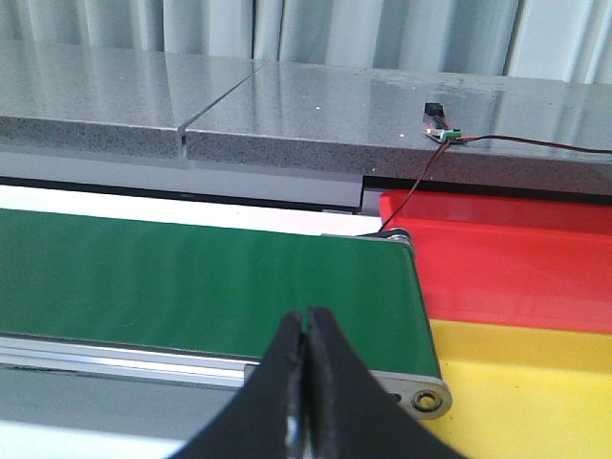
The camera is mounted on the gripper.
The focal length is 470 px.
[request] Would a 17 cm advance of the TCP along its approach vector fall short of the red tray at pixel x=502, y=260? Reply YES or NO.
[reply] YES
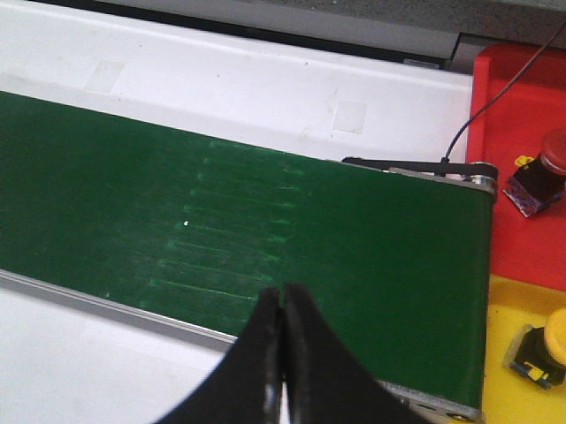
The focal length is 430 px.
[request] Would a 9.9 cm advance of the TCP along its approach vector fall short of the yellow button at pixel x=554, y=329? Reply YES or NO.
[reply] YES
